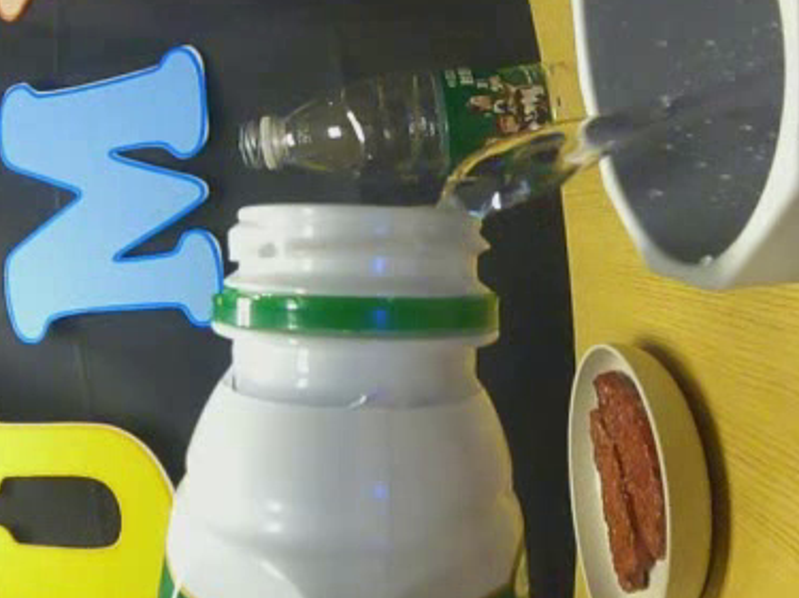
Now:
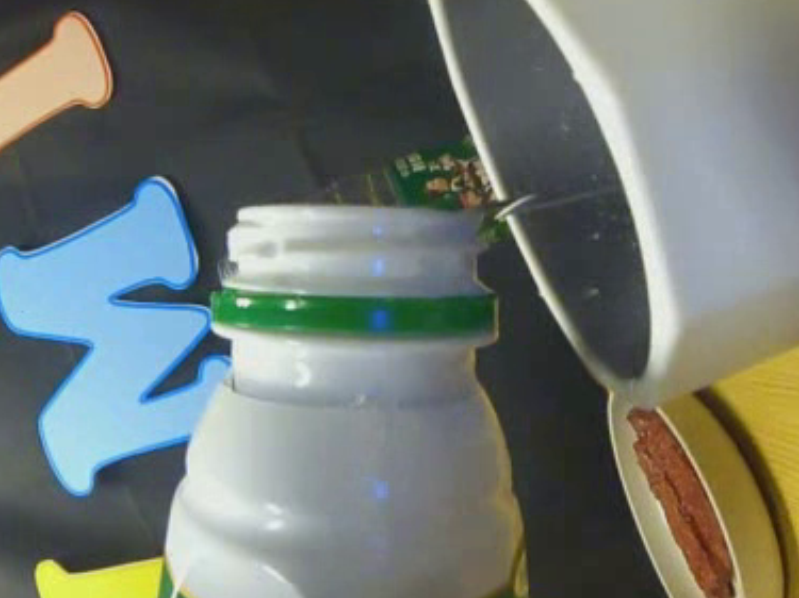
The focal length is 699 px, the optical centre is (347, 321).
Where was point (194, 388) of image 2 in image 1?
[172, 259]
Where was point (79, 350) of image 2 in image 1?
[66, 196]
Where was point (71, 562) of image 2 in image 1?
[1, 410]
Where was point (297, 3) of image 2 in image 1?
out of view
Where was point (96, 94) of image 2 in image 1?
out of view
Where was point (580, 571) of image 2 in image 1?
hidden
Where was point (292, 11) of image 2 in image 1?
out of view
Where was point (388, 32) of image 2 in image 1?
out of view
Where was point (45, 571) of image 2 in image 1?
out of view
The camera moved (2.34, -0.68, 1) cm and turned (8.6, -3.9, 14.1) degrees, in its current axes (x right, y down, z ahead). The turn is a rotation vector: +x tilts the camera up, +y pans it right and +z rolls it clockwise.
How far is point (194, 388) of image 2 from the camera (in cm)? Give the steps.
Match in image 1: (172, 259)
Lens distortion: too large to triangulate
Depth by eye ≈ 79.0 cm
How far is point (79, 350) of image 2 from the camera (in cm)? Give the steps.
Match in image 1: (66, 196)
Lens distortion: too large to triangulate
Depth by eye ≈ 81.8 cm
